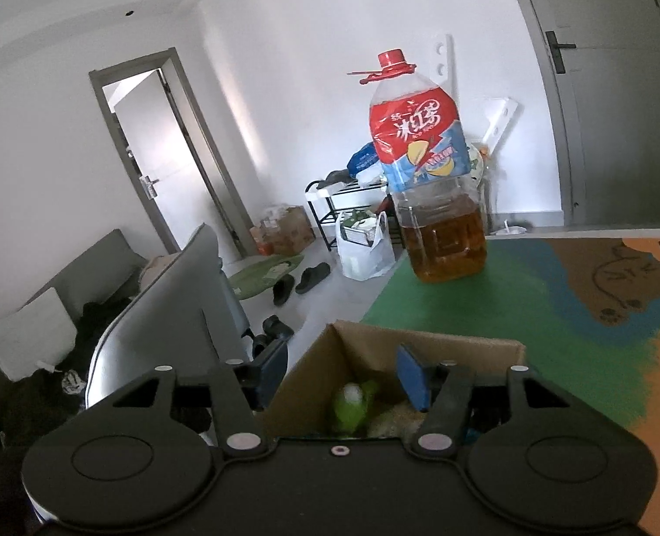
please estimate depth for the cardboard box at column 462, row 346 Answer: ~0.19 metres
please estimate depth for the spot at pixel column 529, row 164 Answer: ~1.46 metres
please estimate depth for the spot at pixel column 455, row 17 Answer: ~1.20 metres
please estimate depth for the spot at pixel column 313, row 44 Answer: ~1.69 metres
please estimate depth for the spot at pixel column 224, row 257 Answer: ~2.89 metres
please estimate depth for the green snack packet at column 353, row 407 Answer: ~0.23 metres
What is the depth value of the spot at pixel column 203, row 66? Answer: ~2.15 metres
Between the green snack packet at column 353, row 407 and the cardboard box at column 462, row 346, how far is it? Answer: ~0.10 metres
